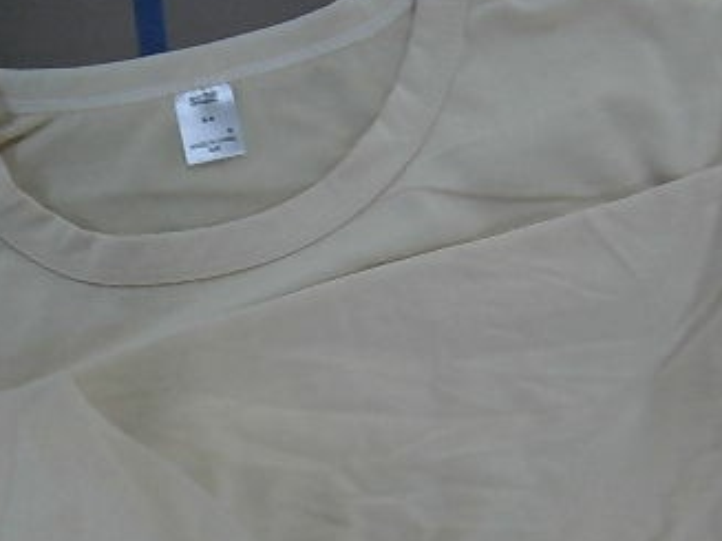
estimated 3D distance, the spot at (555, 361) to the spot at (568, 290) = 2.5 centimeters
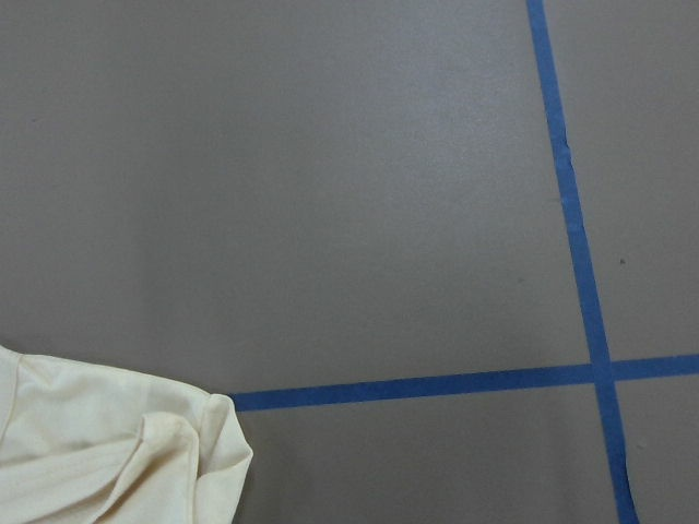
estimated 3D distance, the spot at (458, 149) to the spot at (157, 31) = 21.3 centimeters
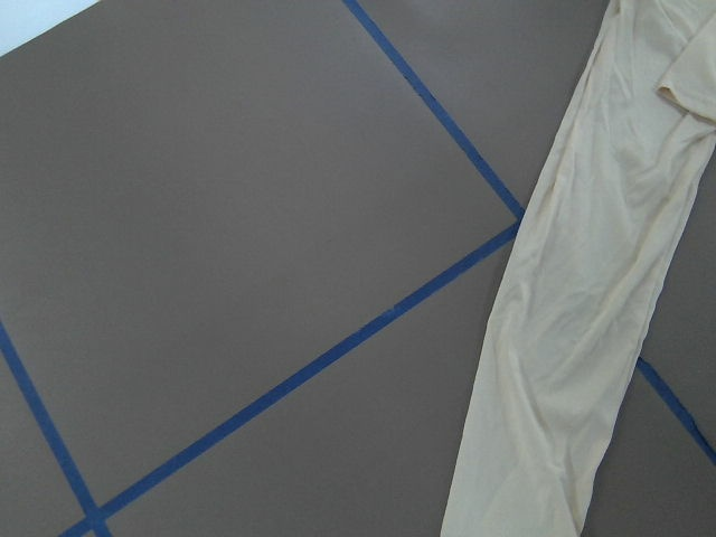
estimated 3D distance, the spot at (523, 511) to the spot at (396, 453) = 9.6 centimeters
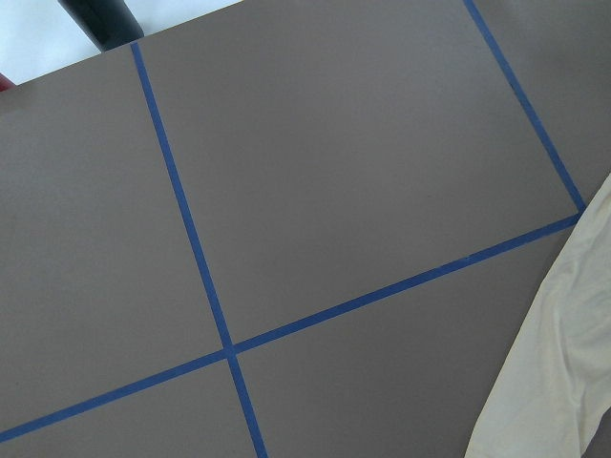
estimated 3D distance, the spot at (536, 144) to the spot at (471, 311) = 19.9 centimeters
